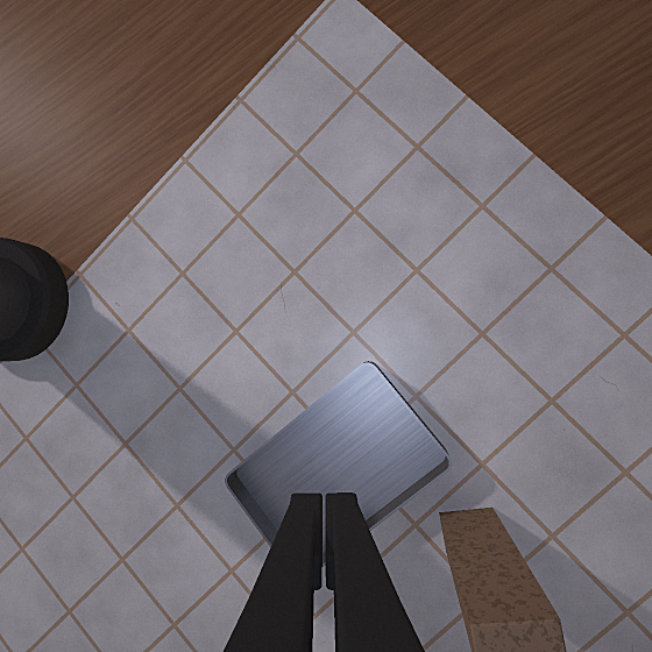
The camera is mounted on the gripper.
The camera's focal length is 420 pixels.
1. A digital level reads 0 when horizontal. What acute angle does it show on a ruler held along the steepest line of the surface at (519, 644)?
0 degrees.
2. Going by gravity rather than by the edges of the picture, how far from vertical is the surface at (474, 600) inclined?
0 degrees.
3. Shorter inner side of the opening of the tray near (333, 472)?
0.078 metres.
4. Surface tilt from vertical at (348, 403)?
90 degrees.
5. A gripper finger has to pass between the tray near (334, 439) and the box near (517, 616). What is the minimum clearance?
0.022 metres.
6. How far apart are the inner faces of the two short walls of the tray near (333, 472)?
0.120 metres.
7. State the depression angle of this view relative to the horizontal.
81 degrees.
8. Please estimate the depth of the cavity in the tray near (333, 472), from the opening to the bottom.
0.017 metres.
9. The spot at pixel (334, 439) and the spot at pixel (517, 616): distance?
0.137 metres.
